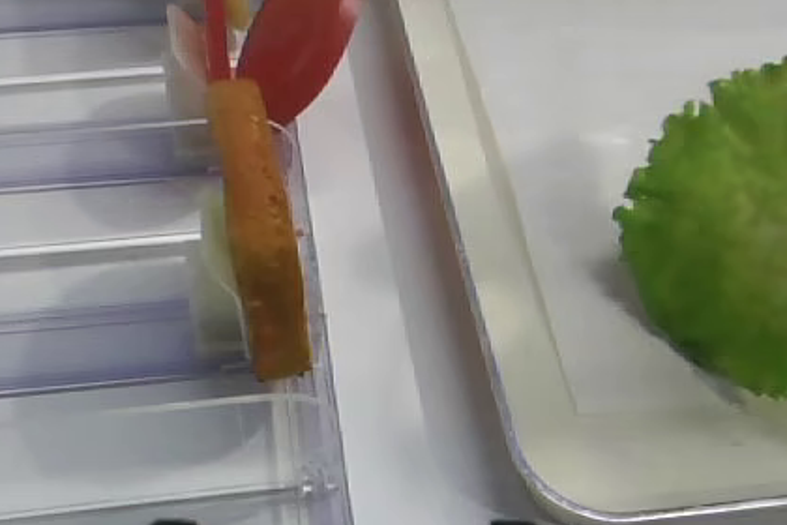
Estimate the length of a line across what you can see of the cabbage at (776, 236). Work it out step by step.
Real size ≈ 13.2 cm
Edge pixels: (776, 64), (776, 396)
Apparent size = 396 - 64 = 332 px
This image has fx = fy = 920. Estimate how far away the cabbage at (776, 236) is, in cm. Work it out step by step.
Distance = focal length * real size / apparent size = 920 * 13.2 / 332 = 36.6 cm
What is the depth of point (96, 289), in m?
0.400
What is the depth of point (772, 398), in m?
0.349
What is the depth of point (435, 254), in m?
0.409
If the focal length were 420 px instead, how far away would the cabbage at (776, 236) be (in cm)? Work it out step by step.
Distance = focal length * real size / apparent size = 420 * 13.2 / 332 = 16.7 cm
